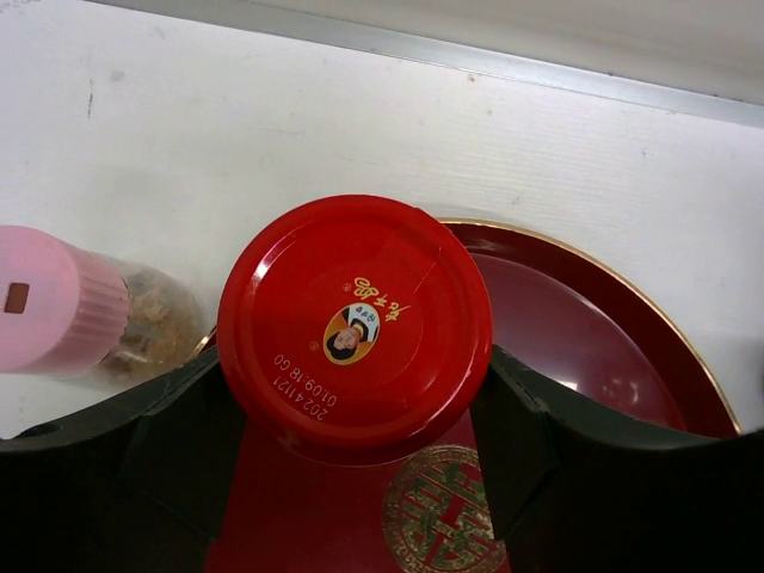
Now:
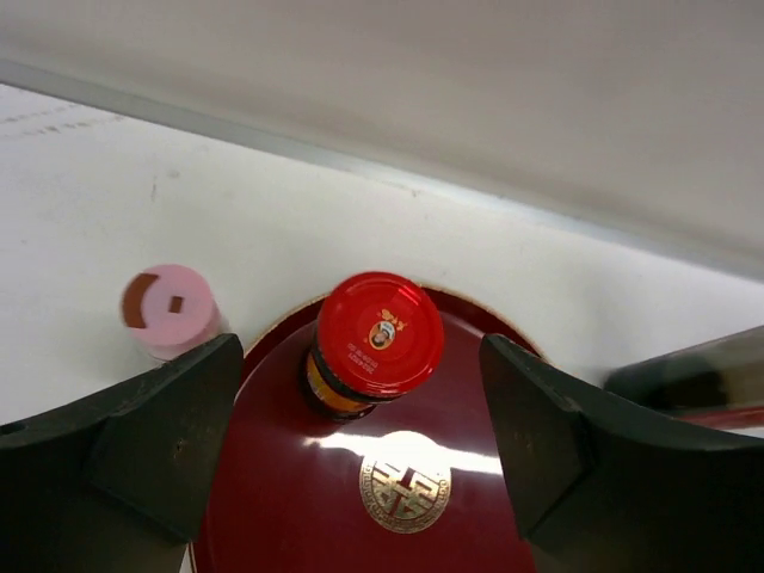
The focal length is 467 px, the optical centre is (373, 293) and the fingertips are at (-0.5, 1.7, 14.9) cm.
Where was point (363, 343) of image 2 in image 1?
[310, 355]
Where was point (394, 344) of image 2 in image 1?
[378, 351]
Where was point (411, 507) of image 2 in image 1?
[457, 554]
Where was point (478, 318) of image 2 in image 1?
[566, 268]
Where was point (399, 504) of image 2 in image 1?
[439, 548]
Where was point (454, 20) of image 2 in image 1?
out of view
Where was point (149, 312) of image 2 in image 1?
out of view
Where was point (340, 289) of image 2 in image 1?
[264, 242]
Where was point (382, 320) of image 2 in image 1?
[354, 301]
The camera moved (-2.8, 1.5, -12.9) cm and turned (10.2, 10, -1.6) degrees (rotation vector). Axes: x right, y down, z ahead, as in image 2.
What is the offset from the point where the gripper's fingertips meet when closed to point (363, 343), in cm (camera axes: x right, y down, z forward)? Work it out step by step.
Same point in image 1: (310, 355)
Lens distortion: small
Corrected for the turn = (310, 355) rotated by (-10.2, -10, 1.6) degrees = (216, 444)
Shift in x = 216 - 363 = -147 px
Pixels from centre = 216 - 373 = -157 px
Depth = (focal length * move right - pixels from centre * move ahead) / shift = (467 * (-2.8) - (-157) * (-12.9)) / (-147) = (-1307.6 - 2025.3) / (-147) = -3332.9 / (-147) = 22.7 cm
Right of the camera = (x - centre x) * depth / focal length = (363 - 373) * 22.7 / 467 = -0.5 cm
Down from the camera = (y - centre y) * depth / focal length = (343 - 293) * 22.7 / 467 = 2.4 cm
From the fingertips = (right, down, depth) - fingertips = (-0.5, 2.4, 22.7) - (-0.5, 1.7, 14.9) = (0.0, 0.7, 7.8) cm
Would closing now pinch that exact spot? no
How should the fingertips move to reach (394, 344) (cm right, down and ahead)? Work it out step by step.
Same point in image 1: (378, 351)
Lens distortion: small
Corrected for the turn = (378, 351) rotated by (-10.2, -10, 1.6) degrees = (291, 439)
Shift in x = 291 - 394 = -103 px
Pixels from centre = 291 - 373 = -82 px
Depth = (focal length * move right - pixels from centre * move ahead) / shift = (467 * (-2.8) - (-82) * (-12.9)) / (-103) = (-1307.6 - 1057.8) / (-103) = -2365.4 / (-103) = 23.0 cm
Right of the camera = (x - centre x) * depth / focal length = (394 - 373) * 23.0 / 467 = 1.0 cm
Down from the camera = (y - centre y) * depth / focal length = (344 - 293) * 23.0 / 467 = 2.5 cm
From the fingertips = (right, down, depth) - fingertips = (1.0, 2.5, 23.0) - (-0.5, 1.7, 14.9) = (1.5, 0.8, 8.1) cm
Would closing now pinch that exact spot? no
